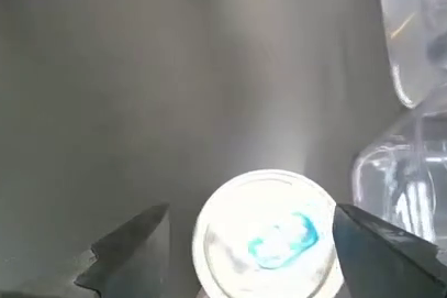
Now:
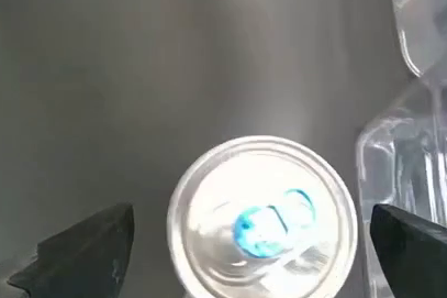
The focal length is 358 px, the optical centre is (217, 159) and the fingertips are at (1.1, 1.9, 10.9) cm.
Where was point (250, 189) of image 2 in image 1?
[260, 210]
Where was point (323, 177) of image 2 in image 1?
[321, 203]
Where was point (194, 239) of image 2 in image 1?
[215, 251]
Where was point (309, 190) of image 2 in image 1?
[308, 213]
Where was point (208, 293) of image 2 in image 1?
[225, 297]
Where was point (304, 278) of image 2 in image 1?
[303, 286]
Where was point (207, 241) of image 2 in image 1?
[225, 253]
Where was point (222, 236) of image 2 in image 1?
[237, 251]
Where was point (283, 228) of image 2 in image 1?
[287, 244]
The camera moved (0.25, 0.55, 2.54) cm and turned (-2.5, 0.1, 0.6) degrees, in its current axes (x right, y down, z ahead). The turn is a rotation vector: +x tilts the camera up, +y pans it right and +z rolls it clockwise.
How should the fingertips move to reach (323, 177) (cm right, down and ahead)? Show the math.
Same point in image 1: (321, 203)
Lens distortion: small
Without the rotation = (321, 203) rotated by (2.5, -0.1, -0.6) degrees = (320, 186)
Parallax in y = 186 − 177 = 9 px, too small to triangulate
Depth ≈ 9.5 cm
Right of the camera = (x − centre x) × depth / focal length = (323 − 217) × 9.5 / 358 = 2.8 cm
Down from the camera = (y − centre y) × depth / focal length = (177 − 159) × 9.5 / 358 = 0.5 cm
Offset = (right, down, depth) − fingertips = (2.8, 0.5, 9.5) − (1.1, 1.9, 10.9) = (1.7, -1.4, -1.4) cm
Between the fingers? maybe
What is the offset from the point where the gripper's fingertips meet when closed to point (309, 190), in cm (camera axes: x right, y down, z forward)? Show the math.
Same point in image 1: (308, 213)
Lens distortion: too large to triangulate
Depth ≈ 9.5 cm
Right of the camera = (x − centre x) × depth / focal length = (309 − 217) × 9.5 / 358 = 2.4 cm
Down from the camera = (y − centre y) × depth / focal length = (190 − 159) × 9.5 / 358 = 0.8 cm
Offset = (right, down, depth) − fingertips = (2.4, 0.8, 9.5) − (1.1, 1.9, 10.9) = (1.3, -1.1, -1.4) cm
Between the fingers? maybe
